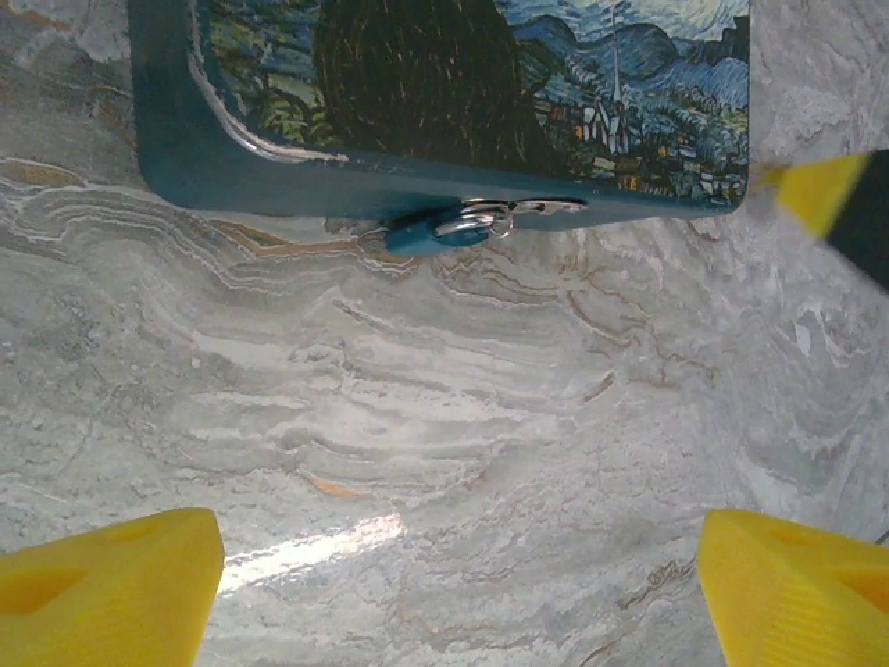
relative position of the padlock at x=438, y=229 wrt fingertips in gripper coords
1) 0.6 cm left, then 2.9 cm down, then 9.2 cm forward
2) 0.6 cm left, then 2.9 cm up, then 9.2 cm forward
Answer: 2
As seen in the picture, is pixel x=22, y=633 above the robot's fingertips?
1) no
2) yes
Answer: 1
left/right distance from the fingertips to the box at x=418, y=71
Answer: 0.8 cm left
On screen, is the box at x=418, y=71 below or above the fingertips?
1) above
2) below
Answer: 1
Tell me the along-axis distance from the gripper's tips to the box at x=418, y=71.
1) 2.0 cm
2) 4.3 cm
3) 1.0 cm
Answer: 2
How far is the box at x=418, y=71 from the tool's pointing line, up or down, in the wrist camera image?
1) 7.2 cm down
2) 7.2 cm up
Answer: 2
